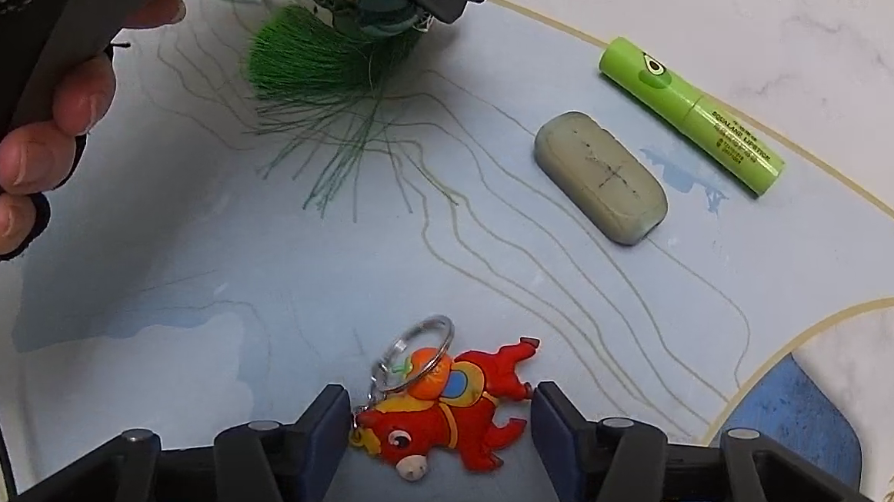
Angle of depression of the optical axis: 69 degrees
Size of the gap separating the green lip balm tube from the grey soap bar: 2.6 centimeters
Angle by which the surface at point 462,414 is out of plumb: 84 degrees
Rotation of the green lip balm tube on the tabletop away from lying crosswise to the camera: 44 degrees
